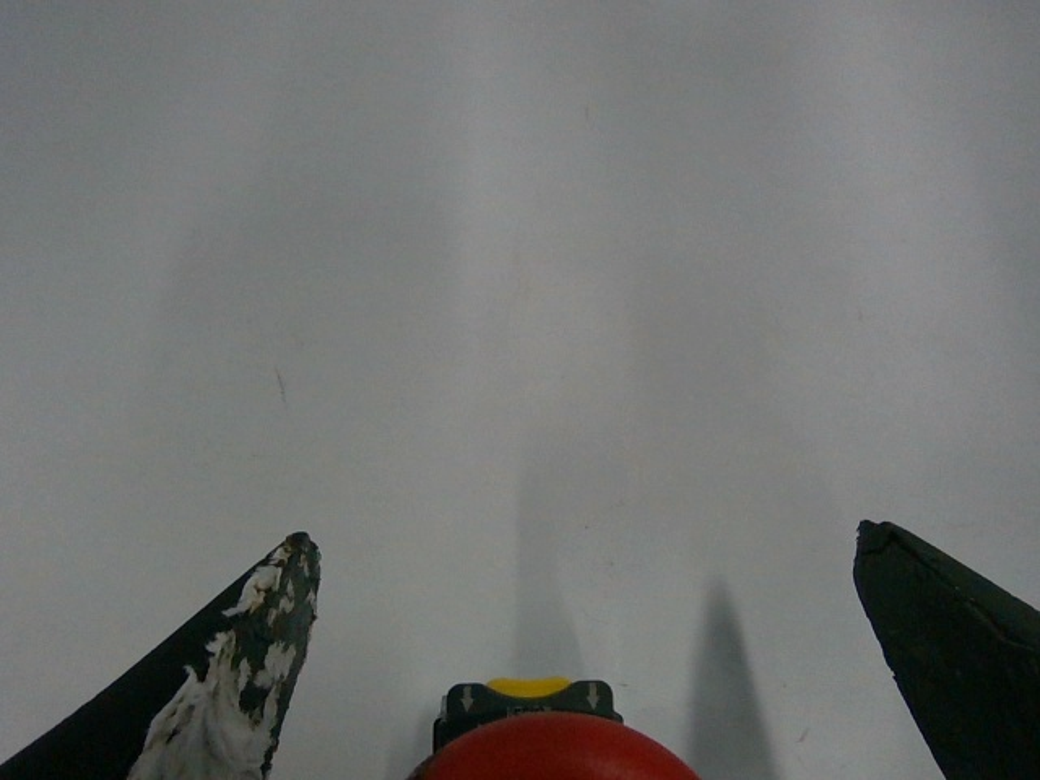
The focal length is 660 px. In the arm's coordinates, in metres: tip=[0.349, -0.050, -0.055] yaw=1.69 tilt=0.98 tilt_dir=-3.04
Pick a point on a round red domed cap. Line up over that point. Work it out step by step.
Round red domed cap: at (537, 746)
Spot straight below the gripper: (574, 595)
Offset right in the image ≈ -0.009 m
Offset up in the image ≈ -0.025 m
Image right, in the arm's axes = (cos(yaw), sin(yaw)) = (cos(1.69), sin(1.69)) = (-0.119, 0.993)
Image up, in the arm's axes = (-sin(yaw), cos(yaw)) = (-0.993, -0.119)
Move = offset right × image right + offset up × image up = -0.009 × (-0.119, 0.993) + (-0.025) × (-0.993, -0.119) = (0.026, -0.006) m
Target = tip + move = (0.349, -0.050) + (0.026, -0.006) = (0.375, -0.056) m
Distance to move = √(0.026² + (-0.006)²) = 0.027 m
Already lined up (within 0.02 m)? 0.027 ≥ 0.02, so no
